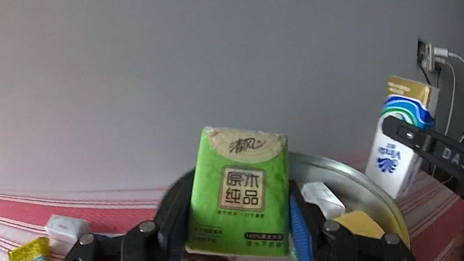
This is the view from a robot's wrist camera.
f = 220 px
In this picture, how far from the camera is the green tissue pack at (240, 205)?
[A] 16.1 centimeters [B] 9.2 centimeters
B
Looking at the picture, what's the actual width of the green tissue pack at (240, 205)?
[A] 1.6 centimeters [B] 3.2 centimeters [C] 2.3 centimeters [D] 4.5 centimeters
D
